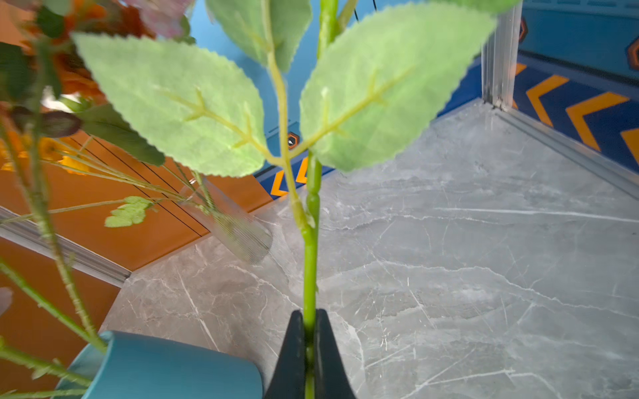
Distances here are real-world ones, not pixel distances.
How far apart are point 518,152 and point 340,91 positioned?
0.456 m

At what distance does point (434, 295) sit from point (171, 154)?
1.123 feet

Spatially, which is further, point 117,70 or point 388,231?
point 388,231

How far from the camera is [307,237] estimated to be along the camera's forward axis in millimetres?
79

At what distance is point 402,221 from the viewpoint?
1.292ft

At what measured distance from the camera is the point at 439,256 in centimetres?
32.9

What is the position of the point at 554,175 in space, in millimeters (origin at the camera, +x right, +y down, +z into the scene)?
(352, -24, 324)

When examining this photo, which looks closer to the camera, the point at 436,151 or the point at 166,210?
the point at 436,151

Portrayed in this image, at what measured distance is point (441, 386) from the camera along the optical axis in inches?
9.72

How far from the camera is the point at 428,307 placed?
0.976ft

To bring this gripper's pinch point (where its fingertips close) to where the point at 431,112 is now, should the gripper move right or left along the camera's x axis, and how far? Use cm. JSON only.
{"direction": "right", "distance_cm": 3.4}

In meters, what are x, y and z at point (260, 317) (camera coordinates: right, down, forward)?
(-0.093, 0.214, 0.410)

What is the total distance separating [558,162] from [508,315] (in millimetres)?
235

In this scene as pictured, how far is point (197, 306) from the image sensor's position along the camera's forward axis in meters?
0.506

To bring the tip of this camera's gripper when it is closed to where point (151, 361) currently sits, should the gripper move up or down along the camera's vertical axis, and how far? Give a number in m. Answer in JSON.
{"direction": "down", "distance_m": 0.109}

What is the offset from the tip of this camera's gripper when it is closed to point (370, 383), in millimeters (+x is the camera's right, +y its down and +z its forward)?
(74, 171, 183)

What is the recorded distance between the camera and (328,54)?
6.2cm

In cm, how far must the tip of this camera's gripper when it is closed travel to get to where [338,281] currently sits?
30.4

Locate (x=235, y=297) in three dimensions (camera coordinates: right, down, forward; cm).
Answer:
(-15.9, 20.5, 46.9)

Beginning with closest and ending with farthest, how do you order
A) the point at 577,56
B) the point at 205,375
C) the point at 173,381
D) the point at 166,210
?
the point at 173,381, the point at 205,375, the point at 577,56, the point at 166,210

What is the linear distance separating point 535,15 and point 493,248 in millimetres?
370

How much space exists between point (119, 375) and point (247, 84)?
0.273 metres

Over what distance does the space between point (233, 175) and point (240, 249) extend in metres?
0.434

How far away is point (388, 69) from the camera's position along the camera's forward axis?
0.058 meters

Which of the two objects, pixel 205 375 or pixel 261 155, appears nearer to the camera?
pixel 261 155

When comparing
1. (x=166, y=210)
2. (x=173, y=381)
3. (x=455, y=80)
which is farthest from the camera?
(x=166, y=210)

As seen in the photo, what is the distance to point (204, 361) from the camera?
10.82 inches
